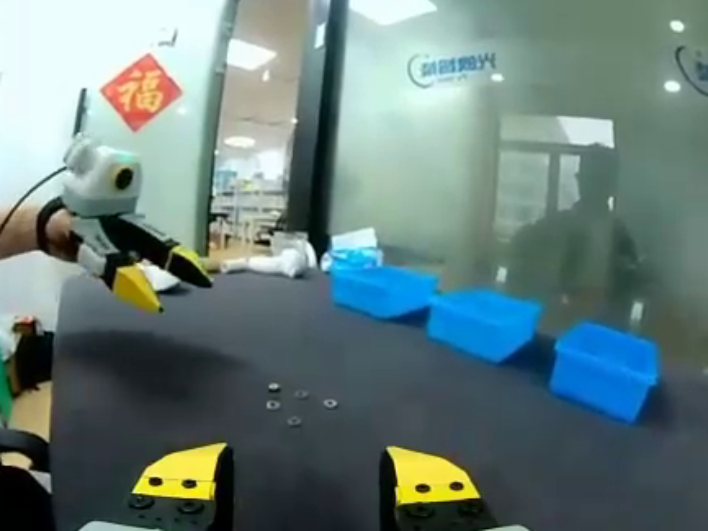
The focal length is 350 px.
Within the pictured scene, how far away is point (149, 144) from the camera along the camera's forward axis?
1457mm

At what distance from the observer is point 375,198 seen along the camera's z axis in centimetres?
89.0

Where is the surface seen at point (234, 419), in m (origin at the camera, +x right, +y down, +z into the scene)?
(-0.080, 0.106, 0.211)

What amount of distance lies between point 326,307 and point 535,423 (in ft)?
1.176

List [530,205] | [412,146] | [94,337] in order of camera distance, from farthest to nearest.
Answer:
[412,146], [530,205], [94,337]

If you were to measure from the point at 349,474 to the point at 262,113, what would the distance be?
1.537 metres

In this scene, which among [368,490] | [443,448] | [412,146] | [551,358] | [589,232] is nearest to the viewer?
[368,490]

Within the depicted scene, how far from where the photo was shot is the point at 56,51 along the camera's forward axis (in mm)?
990

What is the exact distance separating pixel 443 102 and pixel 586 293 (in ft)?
1.656

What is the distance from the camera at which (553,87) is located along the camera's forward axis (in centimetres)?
53.1

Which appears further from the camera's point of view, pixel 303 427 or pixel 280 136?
pixel 280 136

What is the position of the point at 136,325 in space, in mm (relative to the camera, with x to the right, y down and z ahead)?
(-253, 69, 343)

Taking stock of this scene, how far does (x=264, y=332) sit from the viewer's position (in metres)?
0.391

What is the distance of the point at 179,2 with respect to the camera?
1.340 metres

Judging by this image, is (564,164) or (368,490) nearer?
(368,490)

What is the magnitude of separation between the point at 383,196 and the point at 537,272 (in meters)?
0.427

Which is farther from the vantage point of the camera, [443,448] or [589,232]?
[589,232]

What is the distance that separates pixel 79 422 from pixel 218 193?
1.773 metres

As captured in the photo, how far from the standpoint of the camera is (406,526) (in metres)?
0.063

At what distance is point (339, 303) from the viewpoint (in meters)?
0.545

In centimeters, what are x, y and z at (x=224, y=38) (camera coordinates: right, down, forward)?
(-68.3, -132.6, 157.4)

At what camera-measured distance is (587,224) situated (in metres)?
0.518

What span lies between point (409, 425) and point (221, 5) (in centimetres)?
223.2
